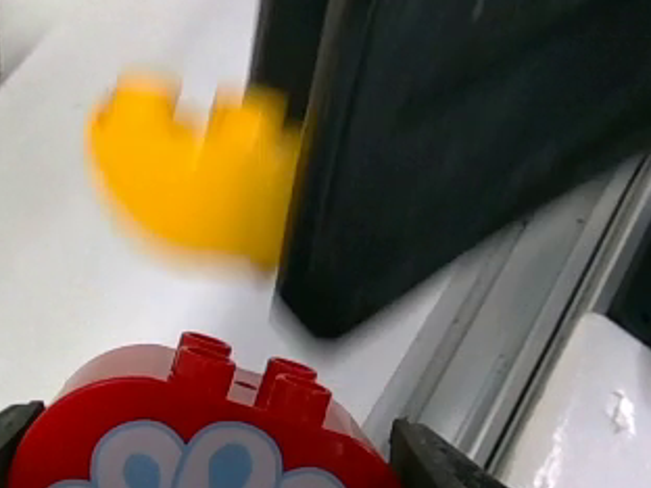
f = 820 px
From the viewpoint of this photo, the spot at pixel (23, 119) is 377 millimetres away.
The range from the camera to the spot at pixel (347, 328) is 117 millimetres.
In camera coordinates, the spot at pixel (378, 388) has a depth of 384 millimetres.
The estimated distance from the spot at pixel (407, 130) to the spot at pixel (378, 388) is 286 millimetres.
